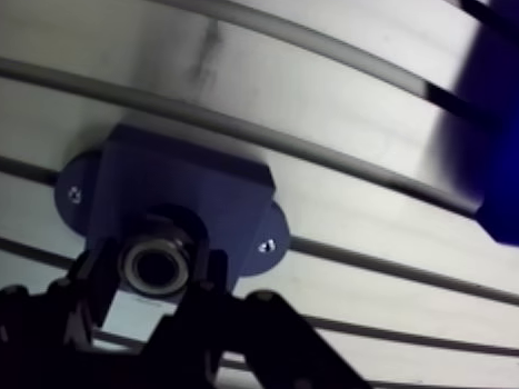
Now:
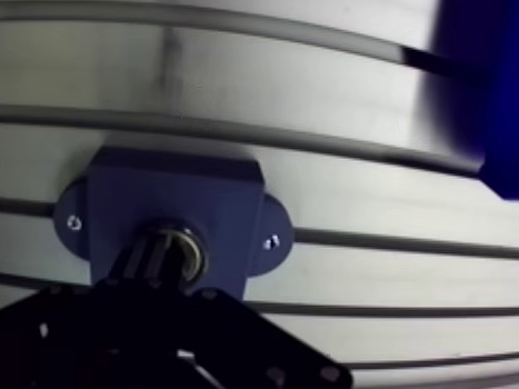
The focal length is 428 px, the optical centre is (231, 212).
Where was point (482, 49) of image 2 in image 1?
[500, 99]
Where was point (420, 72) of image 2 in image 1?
[439, 110]
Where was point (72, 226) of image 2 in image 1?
[72, 198]
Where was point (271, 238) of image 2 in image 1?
[267, 242]
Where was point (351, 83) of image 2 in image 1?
[375, 108]
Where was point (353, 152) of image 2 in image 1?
[362, 174]
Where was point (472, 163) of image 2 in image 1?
[471, 204]
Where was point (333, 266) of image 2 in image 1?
[322, 278]
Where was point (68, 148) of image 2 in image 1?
[83, 119]
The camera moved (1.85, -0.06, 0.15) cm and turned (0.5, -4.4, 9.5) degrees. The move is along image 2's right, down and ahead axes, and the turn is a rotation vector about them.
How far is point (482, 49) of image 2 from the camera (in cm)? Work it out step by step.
Same point in image 1: (500, 99)
Lens distortion: too large to triangulate
Depth: about 17.3 cm
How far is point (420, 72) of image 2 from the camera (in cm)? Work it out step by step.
Same point in image 1: (439, 110)
Lens distortion: too large to triangulate
Depth: about 18.0 cm
